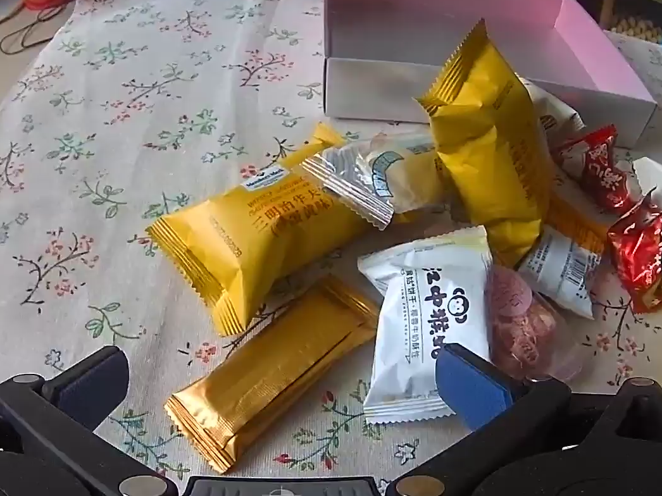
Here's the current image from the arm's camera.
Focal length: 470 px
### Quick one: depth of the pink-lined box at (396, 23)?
~39.2 cm.

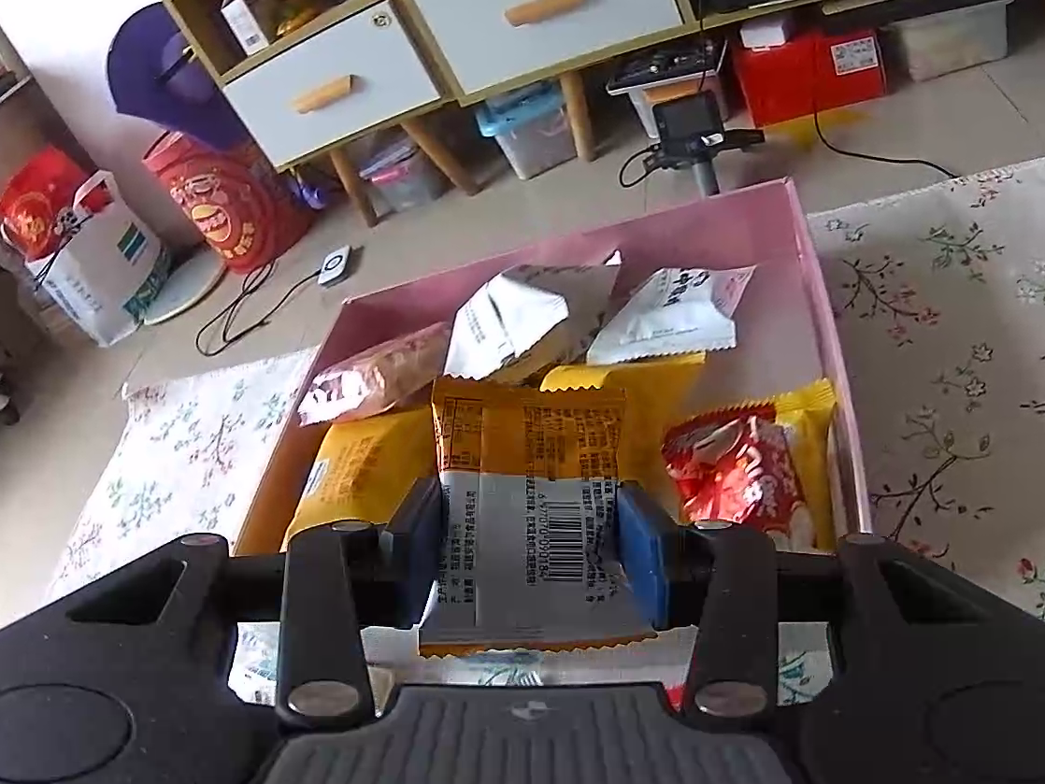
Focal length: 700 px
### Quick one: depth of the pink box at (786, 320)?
~29.7 cm.

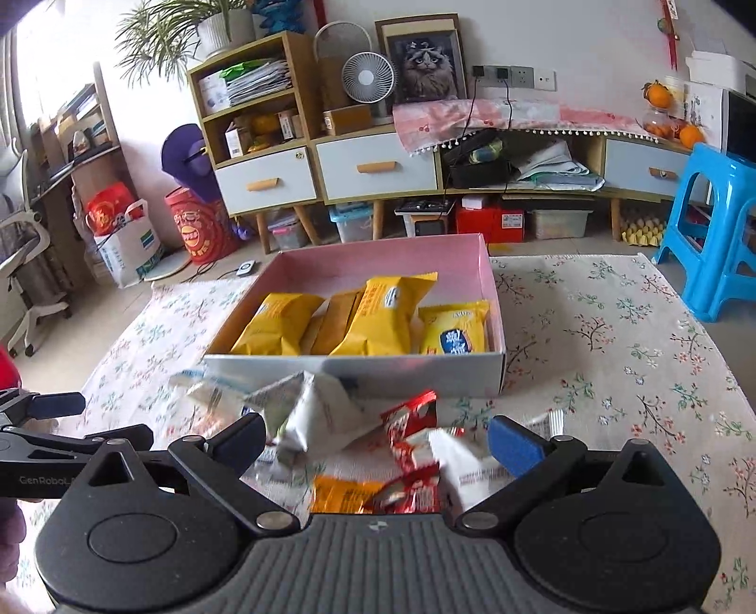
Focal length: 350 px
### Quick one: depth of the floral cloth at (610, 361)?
~26.4 cm.

